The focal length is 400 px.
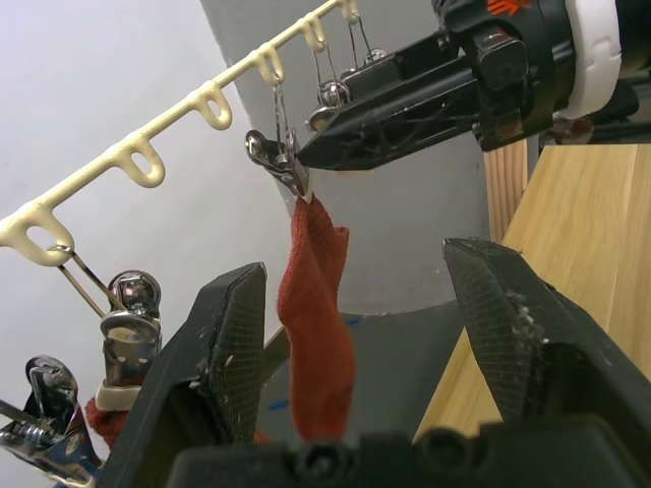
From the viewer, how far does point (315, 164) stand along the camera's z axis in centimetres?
15.6

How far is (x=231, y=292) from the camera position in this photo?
84mm

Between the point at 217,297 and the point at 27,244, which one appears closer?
the point at 217,297

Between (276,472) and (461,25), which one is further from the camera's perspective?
(461,25)

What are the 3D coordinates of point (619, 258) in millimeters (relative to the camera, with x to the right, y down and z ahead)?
(262, 17, 362)

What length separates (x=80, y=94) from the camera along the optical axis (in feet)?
2.454

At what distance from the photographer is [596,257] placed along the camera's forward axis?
370mm

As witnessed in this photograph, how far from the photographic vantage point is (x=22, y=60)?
2.266 feet

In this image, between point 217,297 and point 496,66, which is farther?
point 496,66

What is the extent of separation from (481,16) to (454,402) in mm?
262

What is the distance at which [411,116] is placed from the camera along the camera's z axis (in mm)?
141

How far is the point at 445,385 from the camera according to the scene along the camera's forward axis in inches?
12.48

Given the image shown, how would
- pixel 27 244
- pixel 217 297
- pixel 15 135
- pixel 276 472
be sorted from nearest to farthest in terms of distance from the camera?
pixel 276 472
pixel 217 297
pixel 27 244
pixel 15 135

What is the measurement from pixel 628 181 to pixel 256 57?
444 millimetres

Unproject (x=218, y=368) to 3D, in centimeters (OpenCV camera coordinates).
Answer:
(-1.9, 2.1, 6.7)

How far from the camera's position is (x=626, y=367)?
62mm

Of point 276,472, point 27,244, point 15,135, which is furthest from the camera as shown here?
point 15,135

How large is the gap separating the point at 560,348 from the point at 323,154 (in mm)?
109

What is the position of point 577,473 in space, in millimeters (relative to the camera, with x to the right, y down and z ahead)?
(30, 28, 48)

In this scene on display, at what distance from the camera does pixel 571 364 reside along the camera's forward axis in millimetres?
64

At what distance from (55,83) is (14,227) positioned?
0.777 metres

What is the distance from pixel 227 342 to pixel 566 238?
41.2 centimetres

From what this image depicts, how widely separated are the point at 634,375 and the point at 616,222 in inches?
16.20
